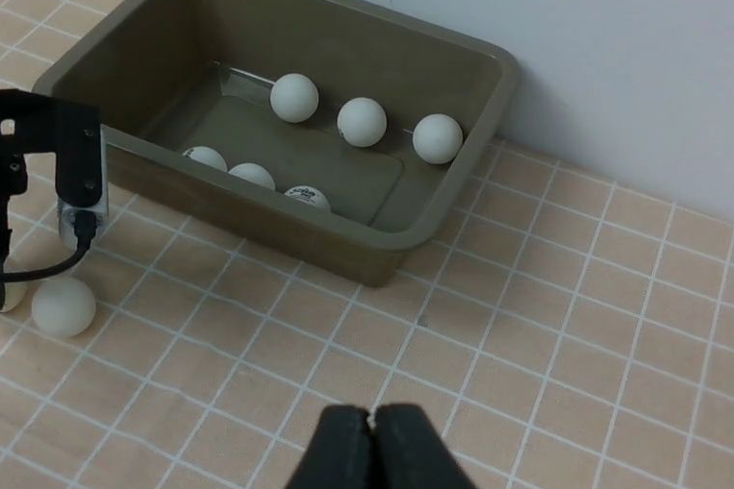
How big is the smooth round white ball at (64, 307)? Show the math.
True size: about 4.0 cm
Edges: (31, 307), (95, 307)
Size in the image = 95 - 31 = 64 px
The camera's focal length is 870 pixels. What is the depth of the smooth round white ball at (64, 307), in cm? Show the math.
Distance = focal length * true size / size in the image = 870 * 4.0 / 64 = 54.4 cm
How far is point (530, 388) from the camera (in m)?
0.585
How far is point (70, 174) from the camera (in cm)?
49.7
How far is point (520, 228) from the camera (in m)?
0.675
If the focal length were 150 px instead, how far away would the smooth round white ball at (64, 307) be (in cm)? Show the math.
Distance = focal length * true size / size in the image = 150 * 4.0 / 64 = 9.4 cm
